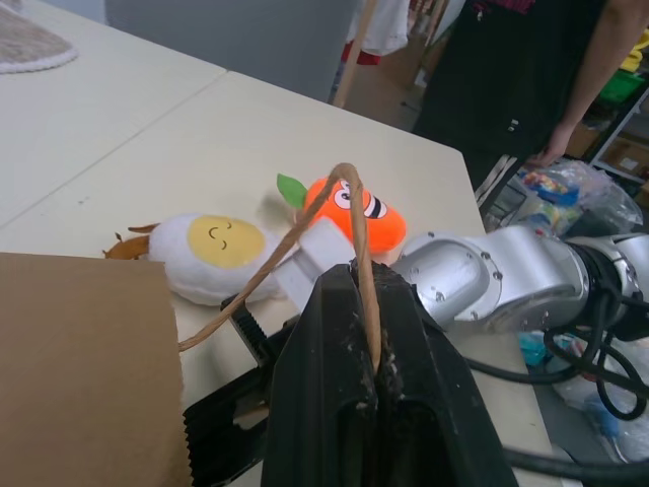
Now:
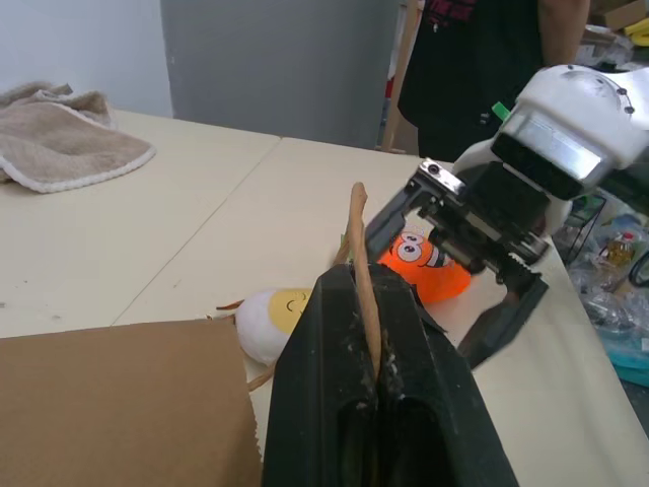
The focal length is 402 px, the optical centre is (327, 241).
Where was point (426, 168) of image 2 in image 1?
moved
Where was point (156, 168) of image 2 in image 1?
[76, 73]
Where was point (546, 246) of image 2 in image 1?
moved
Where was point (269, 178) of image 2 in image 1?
[208, 107]
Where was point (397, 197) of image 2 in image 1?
moved
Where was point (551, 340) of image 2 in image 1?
hidden
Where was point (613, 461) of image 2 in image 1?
[509, 417]
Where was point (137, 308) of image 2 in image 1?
[30, 221]
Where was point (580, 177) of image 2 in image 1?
moved
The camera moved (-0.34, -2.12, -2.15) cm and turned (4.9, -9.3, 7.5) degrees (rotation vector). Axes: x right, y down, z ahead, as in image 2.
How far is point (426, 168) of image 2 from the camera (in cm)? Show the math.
In image 1: it moved, so can't triangulate
Depth: about 18.7 cm
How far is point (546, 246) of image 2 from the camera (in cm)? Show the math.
In image 1: it moved, so can't triangulate
Depth: about 17.7 cm
